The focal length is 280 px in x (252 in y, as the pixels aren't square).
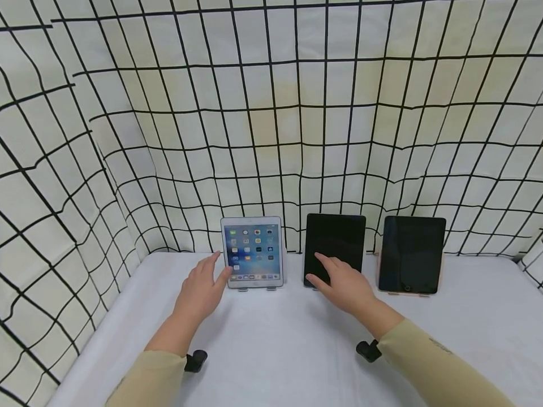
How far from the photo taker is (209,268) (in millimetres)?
557

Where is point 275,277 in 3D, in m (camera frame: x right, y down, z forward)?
(0.010, 0.196, 0.656)

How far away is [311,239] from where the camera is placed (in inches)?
24.72

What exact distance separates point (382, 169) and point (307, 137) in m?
0.18

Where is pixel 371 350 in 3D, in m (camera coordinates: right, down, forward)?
(0.177, 0.288, 0.476)

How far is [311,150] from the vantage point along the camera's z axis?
593 mm

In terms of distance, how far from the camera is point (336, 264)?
1.795ft

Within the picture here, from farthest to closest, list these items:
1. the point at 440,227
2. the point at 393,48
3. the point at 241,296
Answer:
the point at 241,296 → the point at 440,227 → the point at 393,48

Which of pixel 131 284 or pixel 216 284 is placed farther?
pixel 131 284

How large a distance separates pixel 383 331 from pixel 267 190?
0.40 m

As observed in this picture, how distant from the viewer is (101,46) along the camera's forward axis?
1.707 ft

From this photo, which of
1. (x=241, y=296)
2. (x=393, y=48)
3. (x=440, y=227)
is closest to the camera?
(x=393, y=48)

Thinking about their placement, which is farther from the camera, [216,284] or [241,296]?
[241,296]

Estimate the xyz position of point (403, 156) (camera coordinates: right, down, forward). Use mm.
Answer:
(296, -117, 595)

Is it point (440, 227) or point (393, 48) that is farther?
point (440, 227)

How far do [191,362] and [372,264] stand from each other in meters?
0.47

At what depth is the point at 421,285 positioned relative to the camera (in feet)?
2.02

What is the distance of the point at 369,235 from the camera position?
0.71m

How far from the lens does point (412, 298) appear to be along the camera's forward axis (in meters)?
0.62

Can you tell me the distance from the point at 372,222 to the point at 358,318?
290 mm

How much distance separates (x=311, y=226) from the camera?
0.62 m

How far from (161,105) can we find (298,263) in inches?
19.83

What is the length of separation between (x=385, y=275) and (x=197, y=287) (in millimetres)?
421
